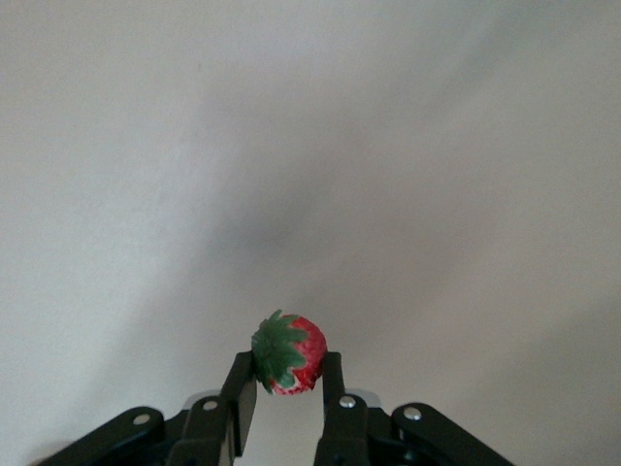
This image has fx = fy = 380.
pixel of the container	can't see any container
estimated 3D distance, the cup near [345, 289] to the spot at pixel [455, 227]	no cup in view
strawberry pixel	[289, 354]
